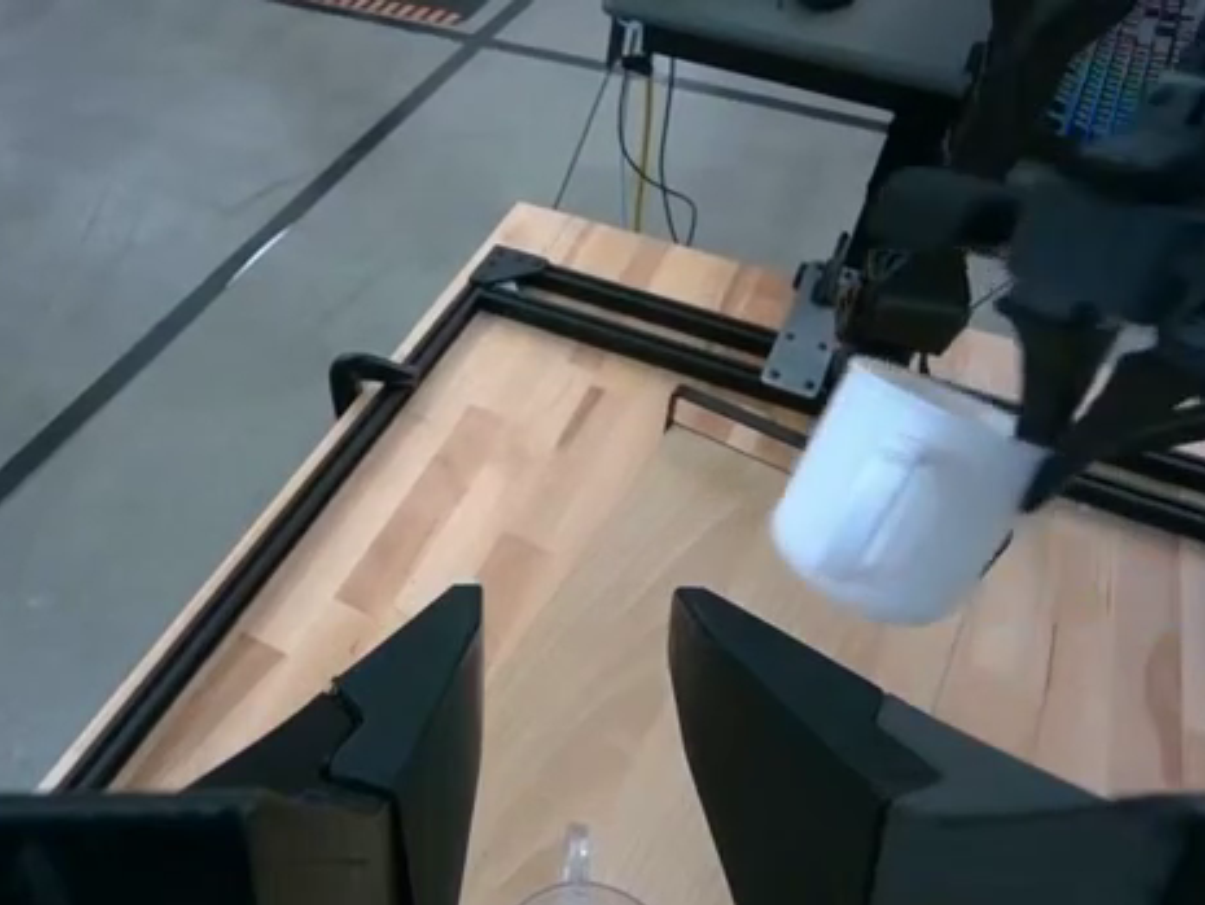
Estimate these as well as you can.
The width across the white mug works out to 9 cm.
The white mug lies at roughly 33 cm from the camera.
